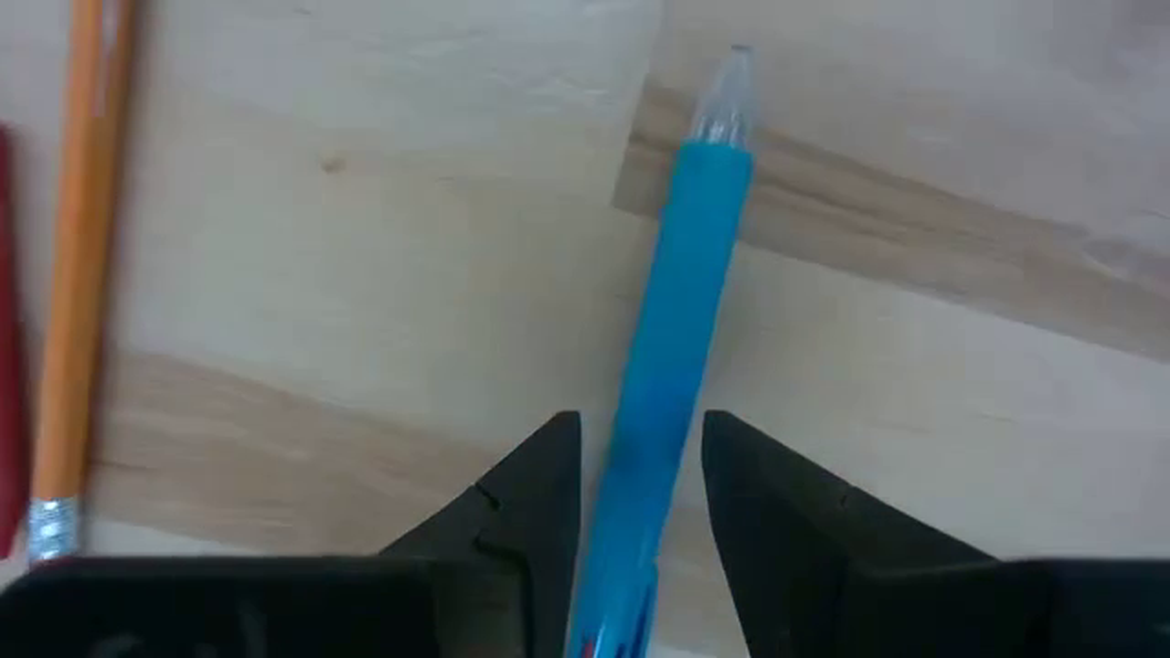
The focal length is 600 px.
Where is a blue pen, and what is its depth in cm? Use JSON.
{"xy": [671, 329], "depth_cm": 10.4}
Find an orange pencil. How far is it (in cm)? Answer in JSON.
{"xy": [83, 240], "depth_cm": 10.6}
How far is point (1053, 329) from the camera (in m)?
0.115
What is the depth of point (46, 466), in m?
0.117
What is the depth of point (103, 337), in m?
0.114
